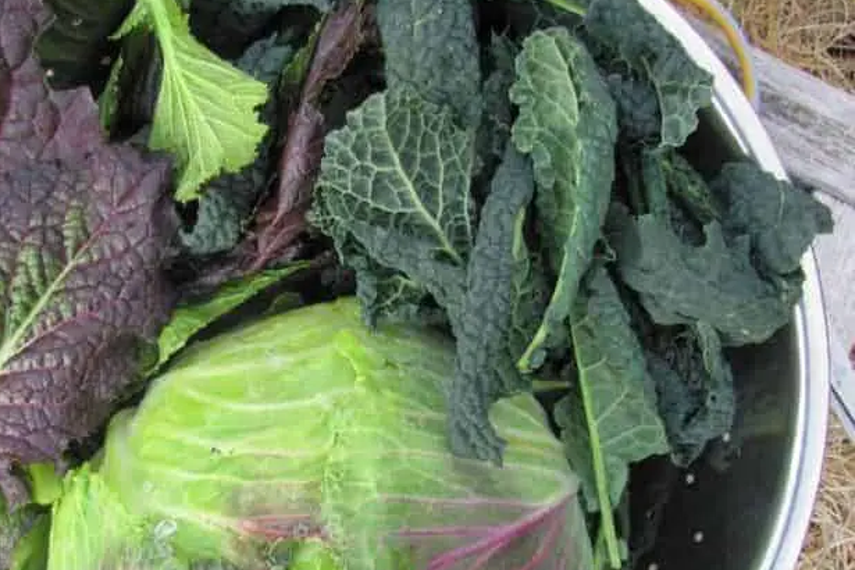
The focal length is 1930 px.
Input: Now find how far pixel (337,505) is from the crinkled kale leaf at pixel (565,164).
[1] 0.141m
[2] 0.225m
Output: 1
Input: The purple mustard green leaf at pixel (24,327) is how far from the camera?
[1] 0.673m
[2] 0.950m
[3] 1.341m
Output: 1
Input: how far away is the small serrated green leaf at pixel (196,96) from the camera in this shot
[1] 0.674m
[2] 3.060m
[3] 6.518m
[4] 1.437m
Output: 1
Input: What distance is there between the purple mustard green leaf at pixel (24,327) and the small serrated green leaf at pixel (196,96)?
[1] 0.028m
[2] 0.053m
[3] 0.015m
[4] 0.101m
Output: 4
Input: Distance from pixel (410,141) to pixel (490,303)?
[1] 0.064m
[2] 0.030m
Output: 1
